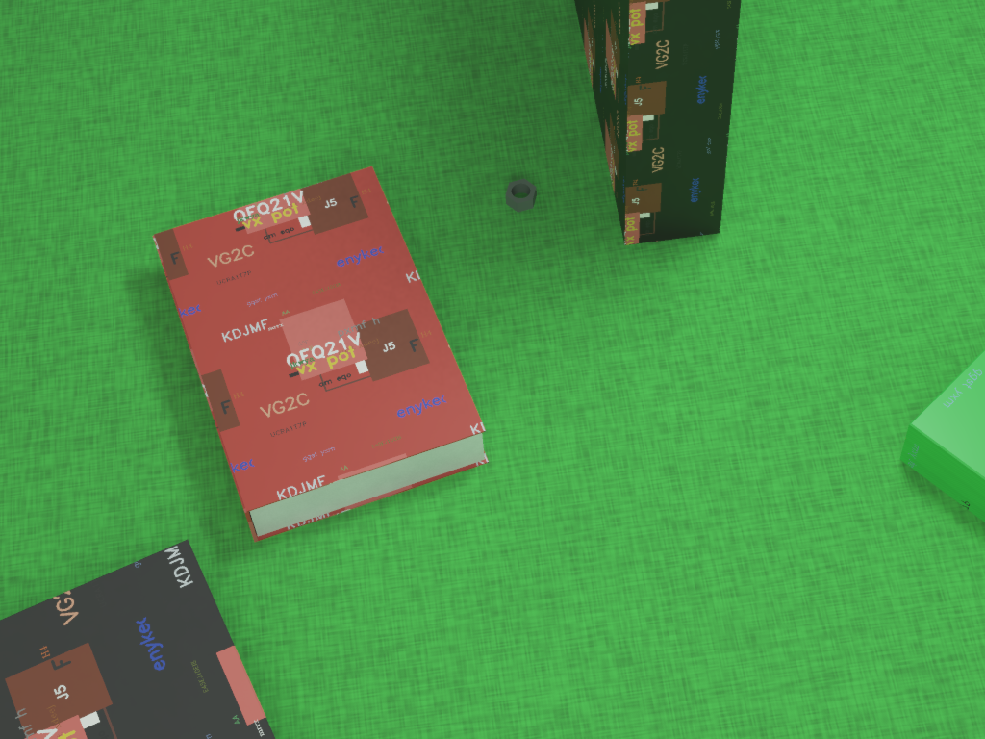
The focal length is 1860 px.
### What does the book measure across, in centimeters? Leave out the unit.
12.8

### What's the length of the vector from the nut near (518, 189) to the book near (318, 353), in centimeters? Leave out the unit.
17.0

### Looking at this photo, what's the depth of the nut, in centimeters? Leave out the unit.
107.3

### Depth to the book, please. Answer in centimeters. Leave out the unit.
98.2

